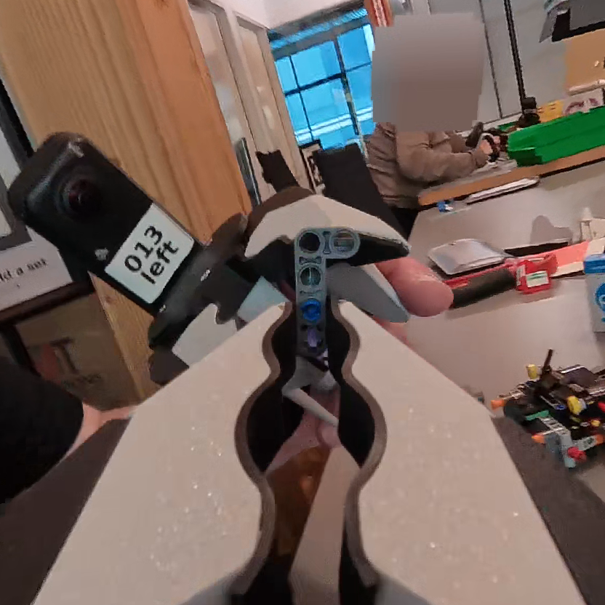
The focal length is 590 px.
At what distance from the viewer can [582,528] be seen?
2.87 inches

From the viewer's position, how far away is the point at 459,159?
198.7 centimetres

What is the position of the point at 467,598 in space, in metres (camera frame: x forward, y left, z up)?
(0.064, -0.019, -0.034)

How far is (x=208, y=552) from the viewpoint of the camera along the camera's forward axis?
0.070m

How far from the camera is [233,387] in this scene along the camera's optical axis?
10.0 centimetres

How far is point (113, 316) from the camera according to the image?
2.417 feet

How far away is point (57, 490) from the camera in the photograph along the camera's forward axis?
3.12 inches

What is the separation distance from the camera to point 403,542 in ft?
0.233

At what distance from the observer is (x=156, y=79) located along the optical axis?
0.653 m

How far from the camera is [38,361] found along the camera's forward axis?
2.822 meters
